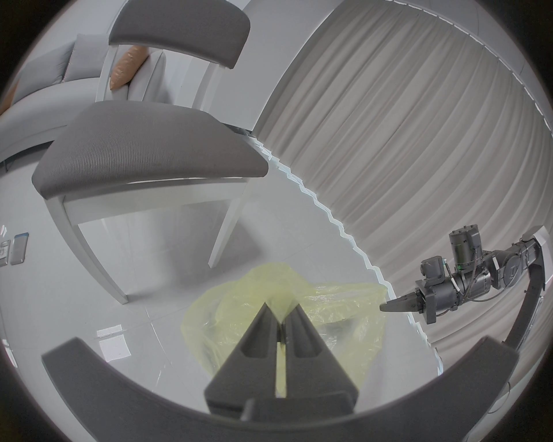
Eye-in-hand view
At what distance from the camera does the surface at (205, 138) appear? 23.7cm
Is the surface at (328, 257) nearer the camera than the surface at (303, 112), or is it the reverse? the surface at (328, 257)
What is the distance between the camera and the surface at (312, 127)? 142.3cm
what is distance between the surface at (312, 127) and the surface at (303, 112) 22.5cm
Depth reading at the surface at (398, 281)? 105.4cm
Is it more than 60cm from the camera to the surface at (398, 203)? yes
